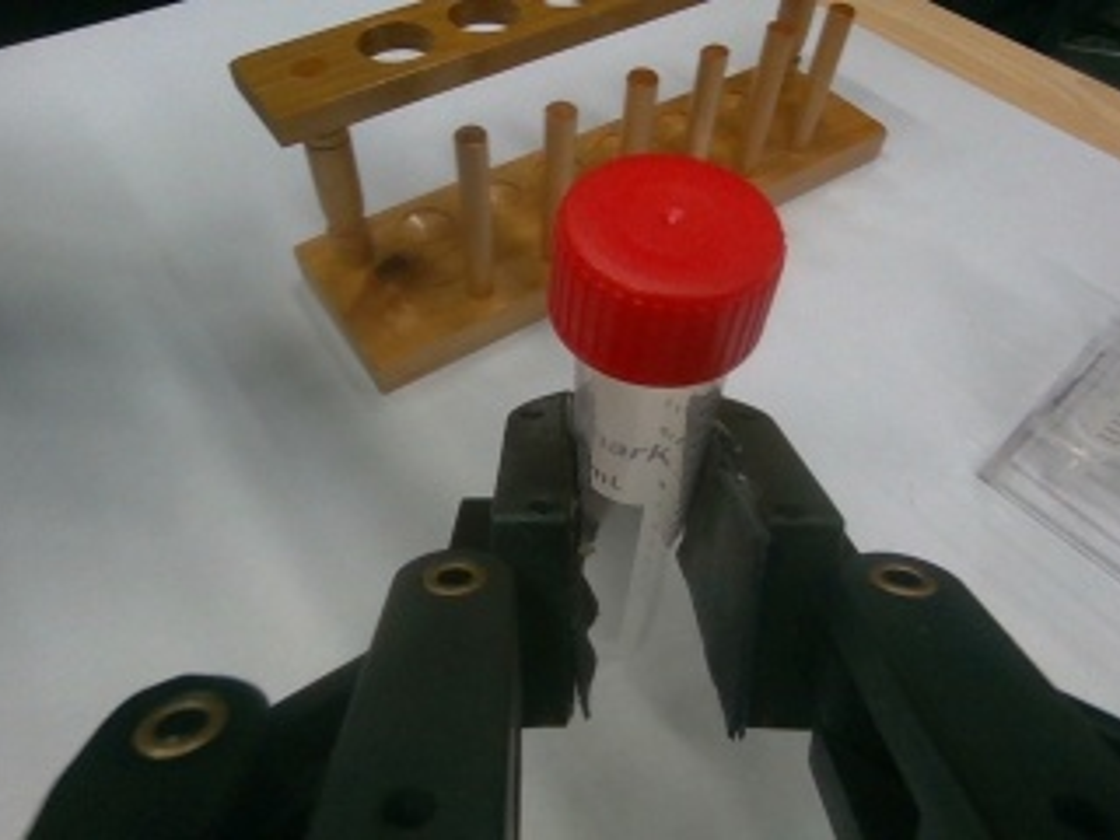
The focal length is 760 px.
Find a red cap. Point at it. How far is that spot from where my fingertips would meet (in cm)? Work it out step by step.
Where the fingertips would meet: at (619, 463), depth ≈ 11.2 cm
Red cap: at (670, 243), depth ≈ 5.4 cm
Ahead = object depth − fingertip depth = 5.4 − 11.2 = -5.8 cm
Right of the fingertips ≈ -0.1 cm
Down from the fingertips ≈ -1.9 cm
Straight-line distance = √(ahead² + right² + down²) = √((-5.8)² + (-0.1)² + (-1.9)²) = 6.1 cm
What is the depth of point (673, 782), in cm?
18.3
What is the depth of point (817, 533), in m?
0.073
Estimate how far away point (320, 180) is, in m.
0.235
